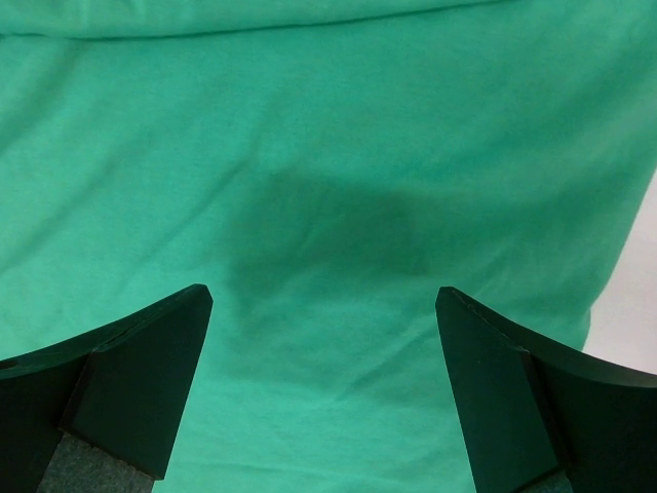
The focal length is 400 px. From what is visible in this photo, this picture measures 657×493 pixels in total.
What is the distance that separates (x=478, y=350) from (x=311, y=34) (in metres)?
0.119

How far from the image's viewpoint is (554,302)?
0.553 ft

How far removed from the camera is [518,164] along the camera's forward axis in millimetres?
156

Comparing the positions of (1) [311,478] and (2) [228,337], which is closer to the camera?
(2) [228,337]

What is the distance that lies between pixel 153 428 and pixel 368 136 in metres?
0.118

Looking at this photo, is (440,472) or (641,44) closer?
(641,44)

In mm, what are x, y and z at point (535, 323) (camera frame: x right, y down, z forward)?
(85, 34, 171)

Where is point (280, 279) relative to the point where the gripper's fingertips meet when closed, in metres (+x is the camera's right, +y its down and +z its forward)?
(-0.017, -0.004, 0.015)

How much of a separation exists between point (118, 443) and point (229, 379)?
8.8cm

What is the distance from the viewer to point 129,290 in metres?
0.160

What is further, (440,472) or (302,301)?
(440,472)

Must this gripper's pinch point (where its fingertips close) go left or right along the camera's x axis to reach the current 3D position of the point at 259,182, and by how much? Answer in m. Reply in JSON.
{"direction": "left", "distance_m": 0.024}

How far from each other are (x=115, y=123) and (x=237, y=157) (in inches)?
1.87

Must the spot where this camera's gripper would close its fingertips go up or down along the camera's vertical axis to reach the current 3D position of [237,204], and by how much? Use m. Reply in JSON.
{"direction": "up", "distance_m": 0.034}

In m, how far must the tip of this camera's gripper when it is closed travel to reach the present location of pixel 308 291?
0.018

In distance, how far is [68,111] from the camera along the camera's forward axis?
150 millimetres

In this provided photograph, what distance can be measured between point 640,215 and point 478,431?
0.119 metres

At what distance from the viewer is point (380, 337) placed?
0.566 feet

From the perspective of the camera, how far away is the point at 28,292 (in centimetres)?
16.3

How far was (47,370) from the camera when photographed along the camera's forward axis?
7.0 cm

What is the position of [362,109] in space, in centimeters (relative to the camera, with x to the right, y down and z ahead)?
(0.9, -5.0, 15.0)

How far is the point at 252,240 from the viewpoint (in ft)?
0.522

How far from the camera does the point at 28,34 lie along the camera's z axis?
0.471ft

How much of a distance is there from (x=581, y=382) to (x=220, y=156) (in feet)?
0.444

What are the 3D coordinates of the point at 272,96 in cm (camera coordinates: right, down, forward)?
(-2.4, -5.5, 14.9)
